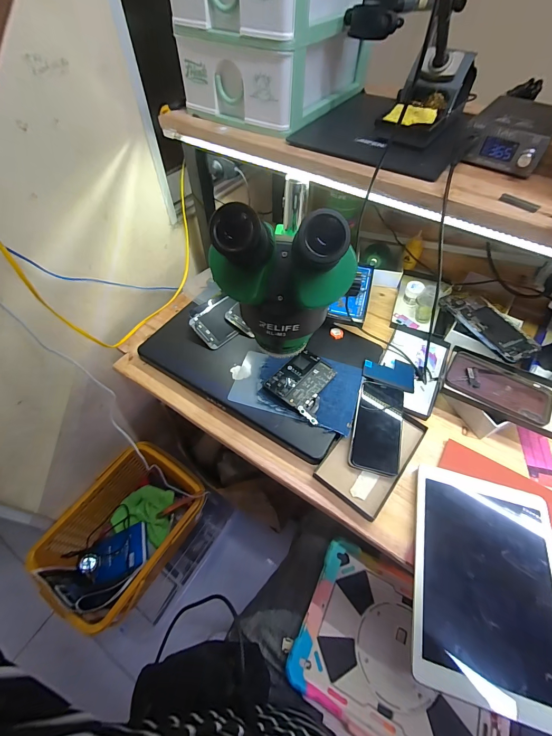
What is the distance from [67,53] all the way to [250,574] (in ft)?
3.485

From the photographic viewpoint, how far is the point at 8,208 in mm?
398

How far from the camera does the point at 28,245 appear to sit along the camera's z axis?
0.440m

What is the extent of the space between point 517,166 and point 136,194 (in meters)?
0.549

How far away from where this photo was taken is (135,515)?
2.702 feet

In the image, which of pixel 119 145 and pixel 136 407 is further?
pixel 136 407

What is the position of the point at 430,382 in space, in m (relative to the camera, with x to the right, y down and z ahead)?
(0.271, 0.025, 0.552)

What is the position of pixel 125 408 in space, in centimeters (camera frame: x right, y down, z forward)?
(-37.6, 10.2, 78.6)

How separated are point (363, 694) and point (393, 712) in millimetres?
38

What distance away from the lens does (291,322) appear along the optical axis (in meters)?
0.339

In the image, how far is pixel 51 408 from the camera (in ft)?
1.943

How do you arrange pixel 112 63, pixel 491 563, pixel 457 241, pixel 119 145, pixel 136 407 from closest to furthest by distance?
pixel 491 563 < pixel 112 63 < pixel 119 145 < pixel 457 241 < pixel 136 407

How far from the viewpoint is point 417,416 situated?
1.687 ft

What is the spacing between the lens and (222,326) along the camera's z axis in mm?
578

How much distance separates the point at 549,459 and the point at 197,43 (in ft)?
2.461

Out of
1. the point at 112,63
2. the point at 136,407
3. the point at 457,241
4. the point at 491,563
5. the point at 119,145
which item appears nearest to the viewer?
the point at 491,563

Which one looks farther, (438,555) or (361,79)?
(361,79)

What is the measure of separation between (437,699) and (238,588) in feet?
1.848

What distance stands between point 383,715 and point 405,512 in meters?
0.234

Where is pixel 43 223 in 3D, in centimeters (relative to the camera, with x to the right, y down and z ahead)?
(-33.0, -20.6, 44.8)

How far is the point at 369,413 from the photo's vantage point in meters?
0.498

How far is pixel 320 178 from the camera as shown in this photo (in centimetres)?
40.5
